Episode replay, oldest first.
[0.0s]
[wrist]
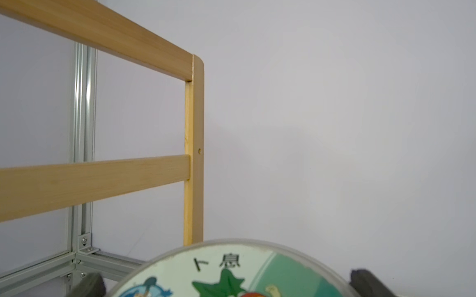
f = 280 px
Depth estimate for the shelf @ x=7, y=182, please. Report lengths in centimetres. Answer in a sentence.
The camera is 10.6 cm from the shelf @ x=7, y=182.
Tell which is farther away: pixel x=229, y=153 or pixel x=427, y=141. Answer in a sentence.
Pixel x=229, y=153, it's more distant.
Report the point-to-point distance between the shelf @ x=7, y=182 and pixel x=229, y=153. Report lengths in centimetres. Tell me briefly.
Close to 34.3 cm.
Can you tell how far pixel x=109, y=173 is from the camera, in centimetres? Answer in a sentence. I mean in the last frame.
I'd say 15.3 cm.
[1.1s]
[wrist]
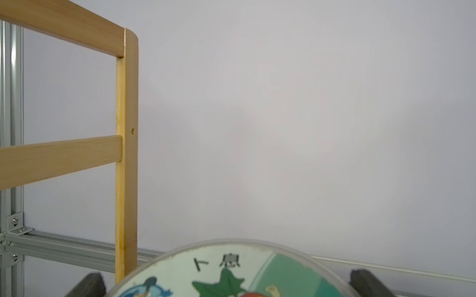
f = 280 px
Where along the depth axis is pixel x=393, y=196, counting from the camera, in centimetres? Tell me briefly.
About 36.9 cm from the camera.
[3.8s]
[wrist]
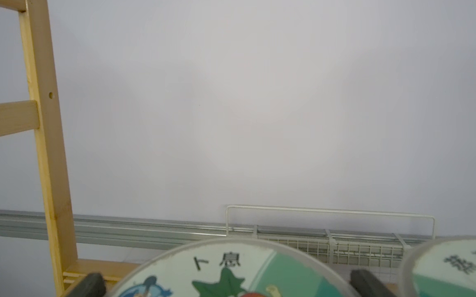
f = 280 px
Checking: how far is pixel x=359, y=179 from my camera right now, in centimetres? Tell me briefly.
38.4 cm, roughly.
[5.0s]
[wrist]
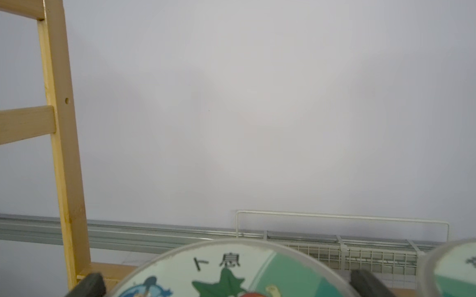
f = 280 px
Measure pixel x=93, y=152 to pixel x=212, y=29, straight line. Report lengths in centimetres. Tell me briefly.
Just about 26.2 cm.
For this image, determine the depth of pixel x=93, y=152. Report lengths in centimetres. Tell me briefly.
43.5 cm or so.
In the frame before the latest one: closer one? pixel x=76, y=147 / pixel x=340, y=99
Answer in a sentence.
The nearer one is pixel x=340, y=99.
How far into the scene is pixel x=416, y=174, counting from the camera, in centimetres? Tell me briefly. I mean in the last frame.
Depth: 37.0 cm.
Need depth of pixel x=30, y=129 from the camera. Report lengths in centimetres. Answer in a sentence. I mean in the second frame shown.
Its depth is about 49.4 cm.
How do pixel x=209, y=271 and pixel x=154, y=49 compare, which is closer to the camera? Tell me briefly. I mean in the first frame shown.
Looks like pixel x=209, y=271.
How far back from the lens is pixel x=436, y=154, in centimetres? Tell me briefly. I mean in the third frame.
Maybe 36.5 cm.
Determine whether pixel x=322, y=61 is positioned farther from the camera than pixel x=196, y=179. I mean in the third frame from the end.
No.
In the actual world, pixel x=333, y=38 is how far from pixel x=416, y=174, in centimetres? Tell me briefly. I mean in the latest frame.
About 19.4 cm, straight-line.
